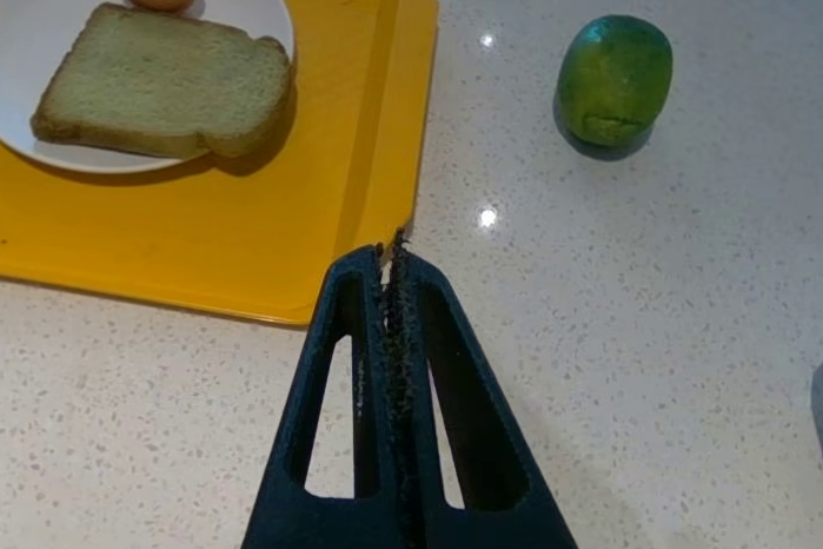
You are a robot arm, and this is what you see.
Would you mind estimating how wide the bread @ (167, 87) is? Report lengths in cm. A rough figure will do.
It measures about 14 cm.
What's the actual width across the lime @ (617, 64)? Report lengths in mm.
Approximately 59 mm.
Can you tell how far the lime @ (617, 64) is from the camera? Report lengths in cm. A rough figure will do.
Estimated at 42 cm.
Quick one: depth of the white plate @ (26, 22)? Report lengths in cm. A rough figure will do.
About 47 cm.
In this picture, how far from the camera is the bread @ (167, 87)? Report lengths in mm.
430 mm from the camera.
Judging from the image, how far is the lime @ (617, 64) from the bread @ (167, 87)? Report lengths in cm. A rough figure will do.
25 cm
